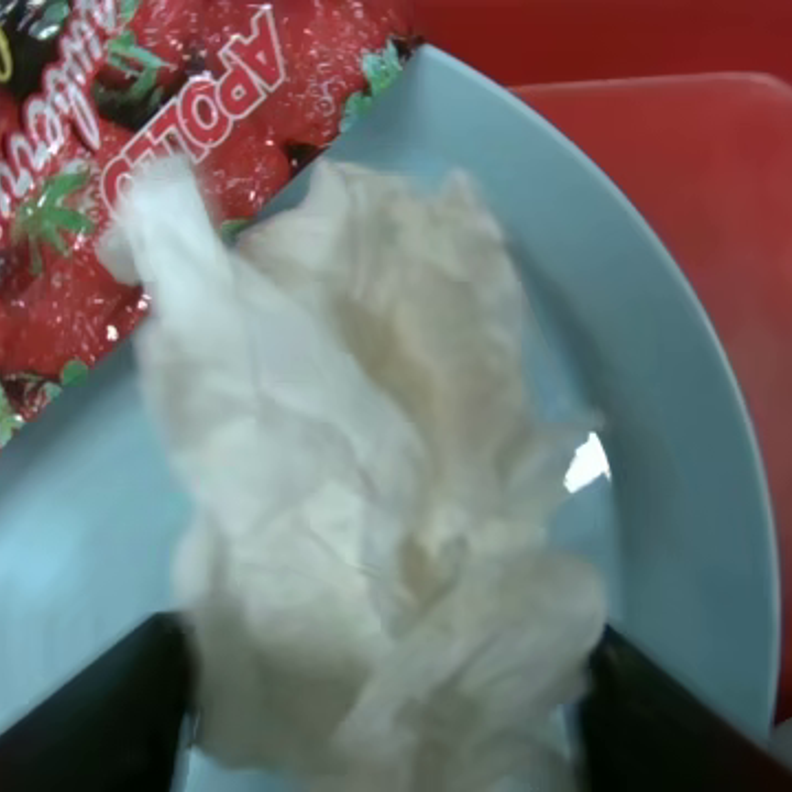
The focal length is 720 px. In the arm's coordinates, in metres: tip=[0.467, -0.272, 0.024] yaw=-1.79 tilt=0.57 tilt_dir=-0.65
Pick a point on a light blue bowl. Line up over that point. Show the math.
Light blue bowl: pixel (31, 581)
Spot straight below the gripper: (374, 650)
Offset right in the picture ~ -0.047 m
Offset up in the picture ~ 0.006 m
Picture right, in the arm's axes = (cos(yaw), sin(yaw)) = (cos(-1.79), sin(-1.79)) = (-0.217, -0.976)
Picture up, in the arm's axes = (-sin(yaw), cos(yaw)) = (0.976, -0.217)
Move = offset right * picture right + offset up * picture up = -0.047 * (-0.217, -0.976) + 0.006 * (0.976, -0.217) = (0.016, 0.045) m
Goal = tip + move = (0.467, -0.272) + (0.016, 0.045) = (0.483, -0.227) m
Distance to move = sqrt(0.016**2 + 0.045**2) = 0.048 m
Lined up already (within 0.02 m)? 0.048 >= 0.02, so no
